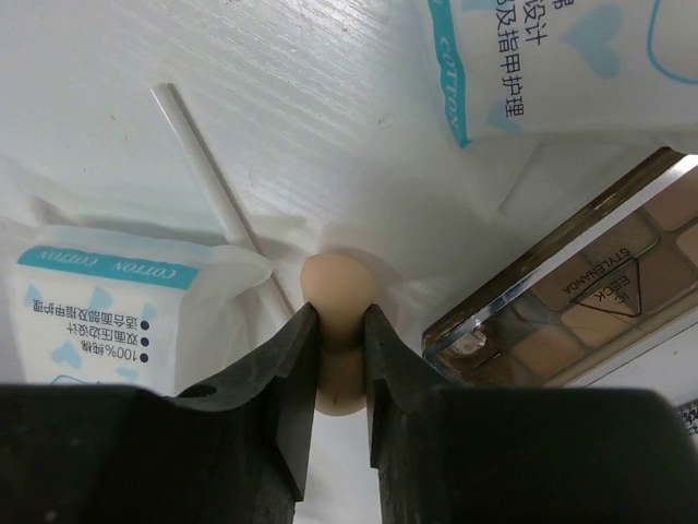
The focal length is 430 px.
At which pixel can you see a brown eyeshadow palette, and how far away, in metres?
[578,296], 0.144 metres

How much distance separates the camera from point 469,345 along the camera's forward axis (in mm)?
159

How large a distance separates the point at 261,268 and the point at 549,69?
0.102 metres

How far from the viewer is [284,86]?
130 millimetres

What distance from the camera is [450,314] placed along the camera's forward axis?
0.517 ft

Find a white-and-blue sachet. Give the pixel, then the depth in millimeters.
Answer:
(97,306), 133 millimeters

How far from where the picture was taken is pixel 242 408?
61 millimetres

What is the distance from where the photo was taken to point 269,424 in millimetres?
78

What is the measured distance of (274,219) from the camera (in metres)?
0.150

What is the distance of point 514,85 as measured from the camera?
0.090m

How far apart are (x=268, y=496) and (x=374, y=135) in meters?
0.101

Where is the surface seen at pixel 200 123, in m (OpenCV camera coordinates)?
(-0.052, -0.044, 0.138)

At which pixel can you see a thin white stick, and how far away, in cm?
(213,187), 14.7 cm

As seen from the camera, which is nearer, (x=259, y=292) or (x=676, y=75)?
(x=676, y=75)

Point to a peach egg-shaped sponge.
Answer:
(339, 286)

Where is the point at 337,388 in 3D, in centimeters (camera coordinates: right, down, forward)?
(-0.7, 4.3, 14.3)

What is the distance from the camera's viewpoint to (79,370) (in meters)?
0.140

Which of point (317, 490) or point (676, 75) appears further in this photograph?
point (317, 490)

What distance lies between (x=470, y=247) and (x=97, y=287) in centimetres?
12.1

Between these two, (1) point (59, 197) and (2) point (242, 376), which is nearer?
(2) point (242, 376)

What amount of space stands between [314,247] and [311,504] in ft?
0.499
